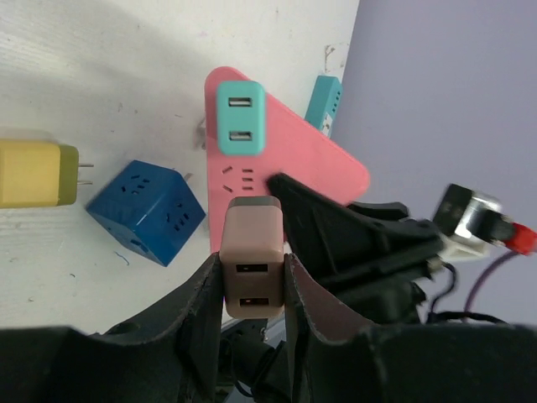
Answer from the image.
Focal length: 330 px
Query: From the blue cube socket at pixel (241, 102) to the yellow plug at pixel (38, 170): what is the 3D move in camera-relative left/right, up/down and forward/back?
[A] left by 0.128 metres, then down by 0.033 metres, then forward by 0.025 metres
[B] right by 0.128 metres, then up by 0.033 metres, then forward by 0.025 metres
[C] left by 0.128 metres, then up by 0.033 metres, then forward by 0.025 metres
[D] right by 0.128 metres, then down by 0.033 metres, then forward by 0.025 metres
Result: A
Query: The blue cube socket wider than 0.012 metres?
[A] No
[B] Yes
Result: B
